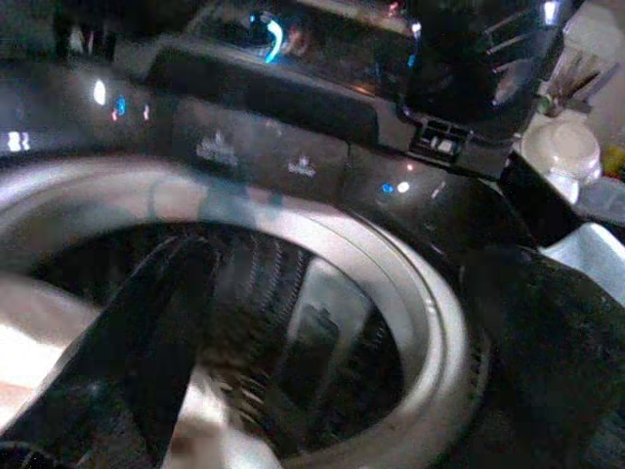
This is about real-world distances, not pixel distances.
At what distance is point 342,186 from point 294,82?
0.412 feet

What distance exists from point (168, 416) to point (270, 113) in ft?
1.25

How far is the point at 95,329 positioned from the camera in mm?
64

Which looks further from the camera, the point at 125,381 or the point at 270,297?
the point at 270,297

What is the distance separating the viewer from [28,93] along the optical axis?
37.9 centimetres

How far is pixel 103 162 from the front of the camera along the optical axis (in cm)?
42.6

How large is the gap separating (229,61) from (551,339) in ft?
1.30

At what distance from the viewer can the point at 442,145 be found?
415 millimetres

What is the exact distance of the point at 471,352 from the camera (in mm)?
332

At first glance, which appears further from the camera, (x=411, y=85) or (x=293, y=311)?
(x=293, y=311)

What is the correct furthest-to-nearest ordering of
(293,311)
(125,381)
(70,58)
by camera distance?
(293,311) → (70,58) → (125,381)

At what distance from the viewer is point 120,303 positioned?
0.07 meters

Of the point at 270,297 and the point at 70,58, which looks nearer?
the point at 70,58

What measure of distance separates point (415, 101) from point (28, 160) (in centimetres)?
38.7

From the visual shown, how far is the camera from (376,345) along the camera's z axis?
0.48m

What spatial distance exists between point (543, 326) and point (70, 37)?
1.488ft

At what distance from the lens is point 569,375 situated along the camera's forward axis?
2.61 inches

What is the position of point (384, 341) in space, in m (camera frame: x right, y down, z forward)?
(0.085, 0.134, 0.473)

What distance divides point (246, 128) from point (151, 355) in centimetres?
38.8

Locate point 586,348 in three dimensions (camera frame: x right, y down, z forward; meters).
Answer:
(0.044, 0.019, 0.064)

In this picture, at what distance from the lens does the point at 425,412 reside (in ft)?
0.97

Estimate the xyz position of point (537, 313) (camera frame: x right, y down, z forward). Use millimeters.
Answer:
(42, 16, 74)

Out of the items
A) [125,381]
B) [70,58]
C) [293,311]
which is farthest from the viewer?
[293,311]
